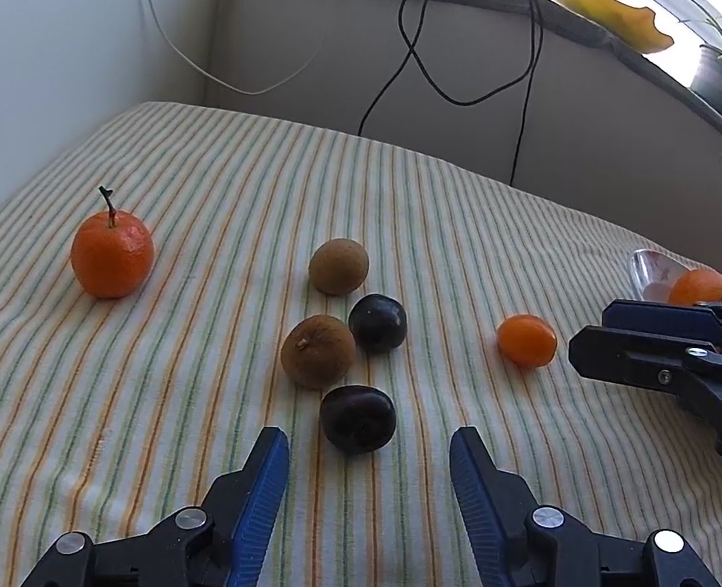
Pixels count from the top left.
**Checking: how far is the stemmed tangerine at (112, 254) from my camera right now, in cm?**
approx. 14.3 cm

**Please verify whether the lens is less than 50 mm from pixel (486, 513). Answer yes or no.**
no

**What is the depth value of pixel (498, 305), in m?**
approx. 0.215 m

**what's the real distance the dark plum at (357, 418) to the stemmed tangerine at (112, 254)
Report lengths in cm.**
approx. 11.1 cm

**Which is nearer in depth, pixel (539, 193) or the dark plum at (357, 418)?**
the dark plum at (357, 418)

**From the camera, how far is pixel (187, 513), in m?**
approx. 0.074 m

